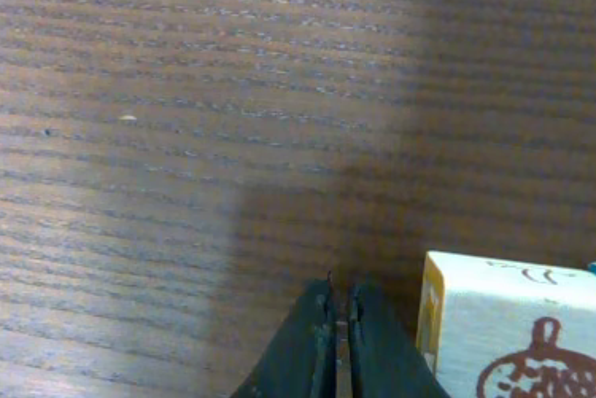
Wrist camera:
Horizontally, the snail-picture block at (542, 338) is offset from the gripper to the right.
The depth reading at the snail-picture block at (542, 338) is 7.2 centimeters.
